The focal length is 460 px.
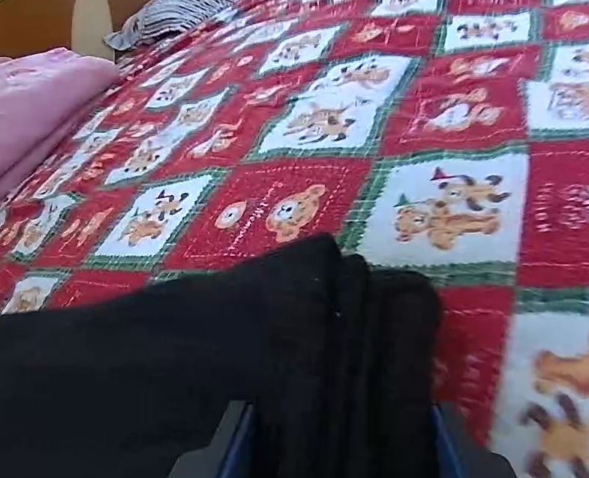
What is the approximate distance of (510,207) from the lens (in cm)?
18.3

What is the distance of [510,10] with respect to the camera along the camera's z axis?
36.6 cm

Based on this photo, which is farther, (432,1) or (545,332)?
(432,1)

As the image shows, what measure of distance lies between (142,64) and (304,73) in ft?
2.089

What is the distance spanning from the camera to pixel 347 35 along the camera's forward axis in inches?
17.01

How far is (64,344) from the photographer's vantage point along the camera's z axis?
173 millimetres

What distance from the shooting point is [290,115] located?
334 millimetres

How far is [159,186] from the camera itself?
339mm

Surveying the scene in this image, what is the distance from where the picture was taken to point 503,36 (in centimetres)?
32.7

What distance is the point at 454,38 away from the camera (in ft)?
1.157

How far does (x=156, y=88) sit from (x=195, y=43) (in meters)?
0.242

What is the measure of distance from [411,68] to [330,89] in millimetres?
65

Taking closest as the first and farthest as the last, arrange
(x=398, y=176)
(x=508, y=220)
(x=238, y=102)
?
(x=508, y=220), (x=398, y=176), (x=238, y=102)

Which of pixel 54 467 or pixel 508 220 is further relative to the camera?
pixel 508 220

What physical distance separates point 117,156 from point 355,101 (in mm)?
274

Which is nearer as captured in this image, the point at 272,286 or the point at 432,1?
the point at 272,286

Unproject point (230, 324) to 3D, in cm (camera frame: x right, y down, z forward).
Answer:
(-2.1, 2.8, 14.9)

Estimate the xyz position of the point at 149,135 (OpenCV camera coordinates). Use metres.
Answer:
(-0.153, -0.111, 0.463)

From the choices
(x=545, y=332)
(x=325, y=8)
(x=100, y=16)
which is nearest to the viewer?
(x=545, y=332)

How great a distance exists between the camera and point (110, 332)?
167 millimetres

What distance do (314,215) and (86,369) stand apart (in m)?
0.130

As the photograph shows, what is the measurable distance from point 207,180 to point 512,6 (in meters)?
0.331

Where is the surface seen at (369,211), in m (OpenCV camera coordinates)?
(0.036, -0.014, 0.220)
